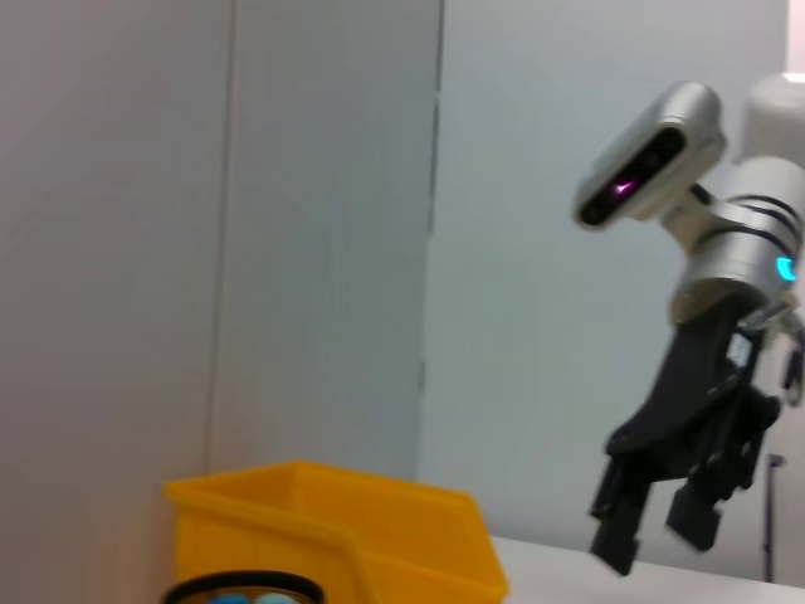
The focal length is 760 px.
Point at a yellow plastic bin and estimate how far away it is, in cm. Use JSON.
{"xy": [379, 540], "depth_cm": 61.2}
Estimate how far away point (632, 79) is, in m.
0.895
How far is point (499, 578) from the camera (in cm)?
55.2
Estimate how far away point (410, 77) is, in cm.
93.7
